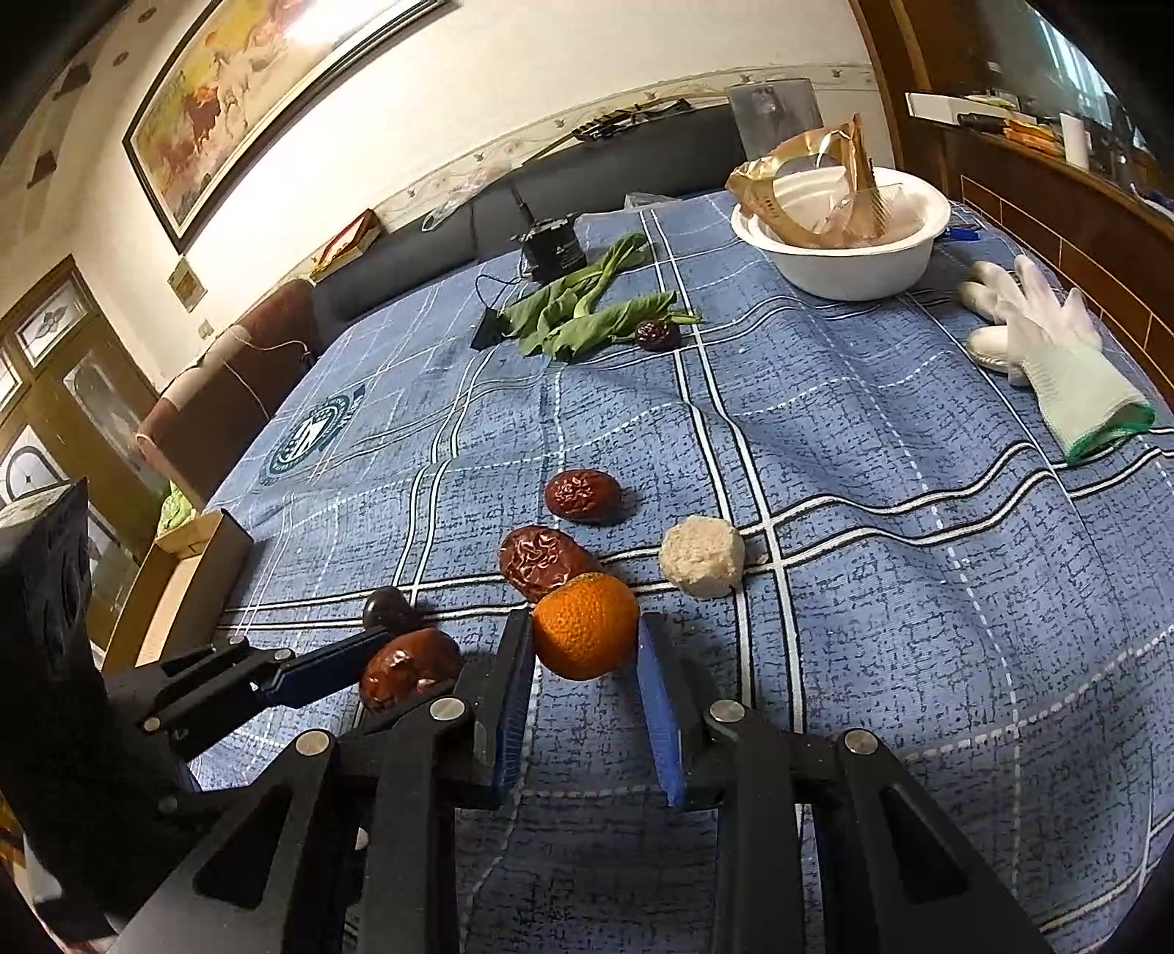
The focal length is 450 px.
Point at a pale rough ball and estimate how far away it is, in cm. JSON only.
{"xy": [702, 555], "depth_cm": 13.6}
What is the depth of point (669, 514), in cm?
17.1
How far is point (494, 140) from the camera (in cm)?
107.3
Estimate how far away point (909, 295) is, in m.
0.195
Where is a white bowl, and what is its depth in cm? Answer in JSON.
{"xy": [851, 257], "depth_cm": 17.1}
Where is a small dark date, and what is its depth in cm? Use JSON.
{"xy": [657, 334], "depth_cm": 24.3}
